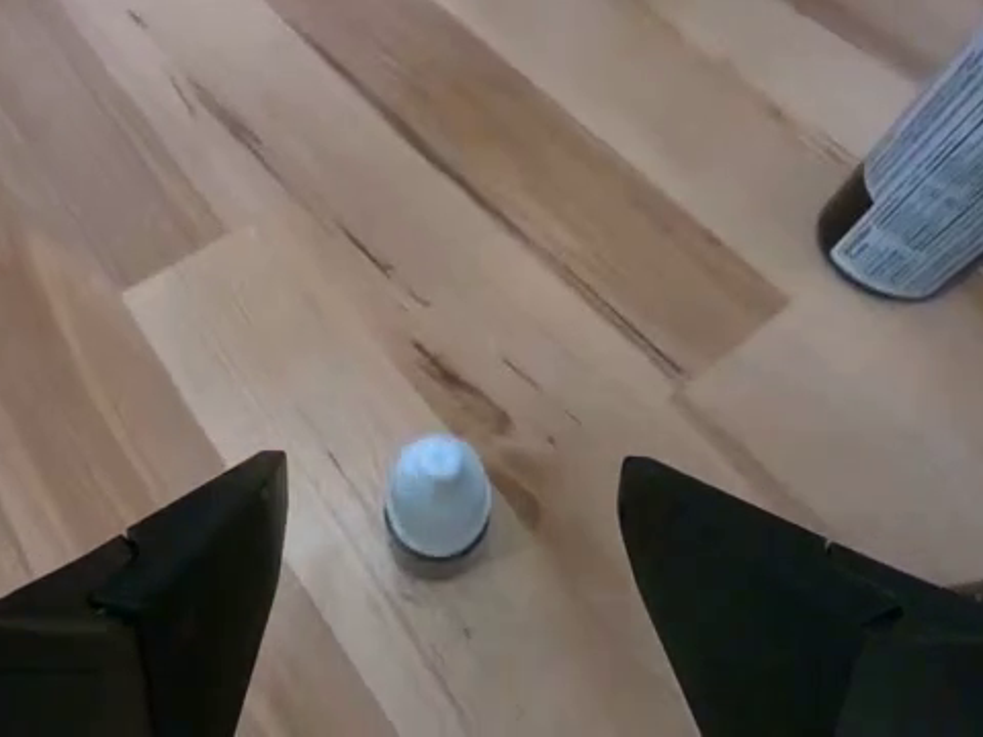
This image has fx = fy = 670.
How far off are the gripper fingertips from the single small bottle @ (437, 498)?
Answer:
13 mm.
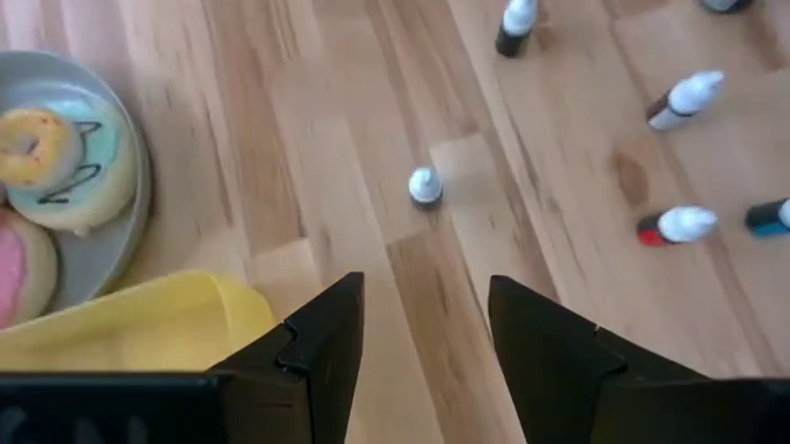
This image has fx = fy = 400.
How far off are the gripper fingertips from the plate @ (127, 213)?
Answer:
236 mm.
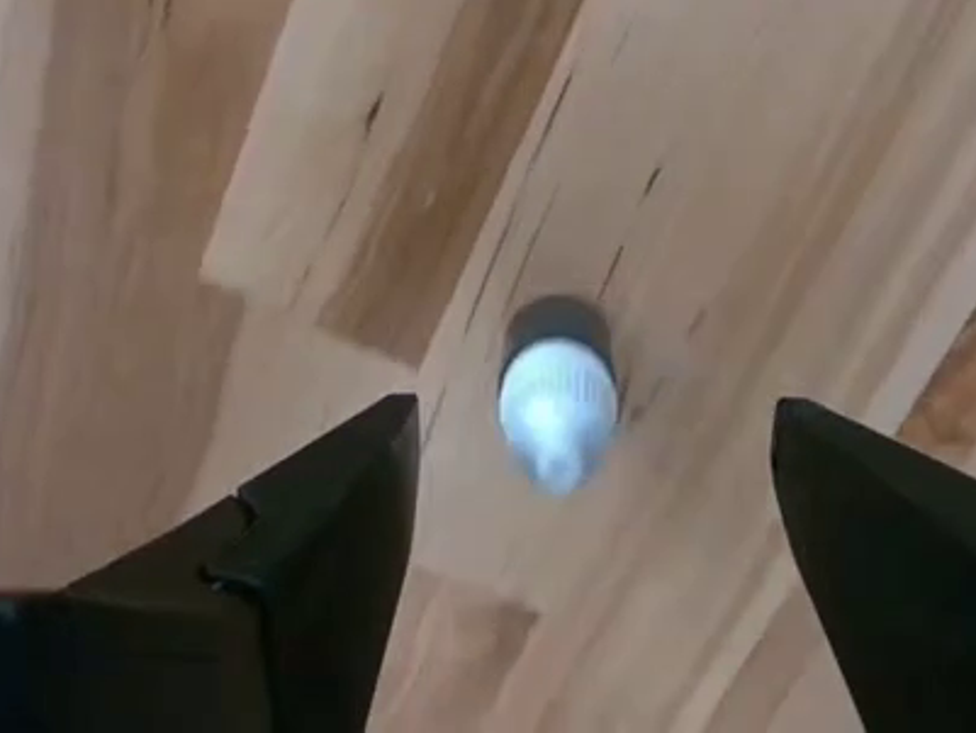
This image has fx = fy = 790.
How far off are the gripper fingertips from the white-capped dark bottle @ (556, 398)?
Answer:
10 mm.
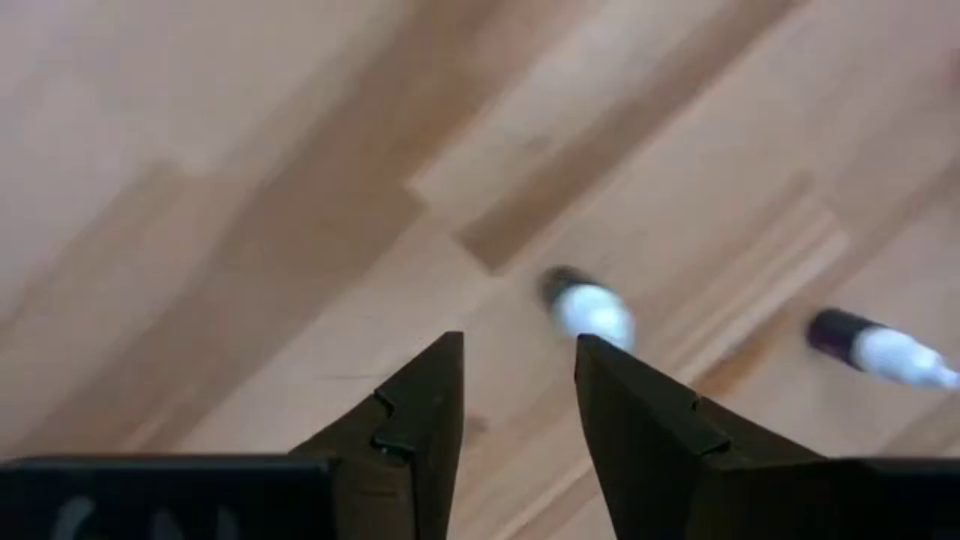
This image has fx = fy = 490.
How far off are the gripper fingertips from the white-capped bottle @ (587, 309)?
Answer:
38 mm.
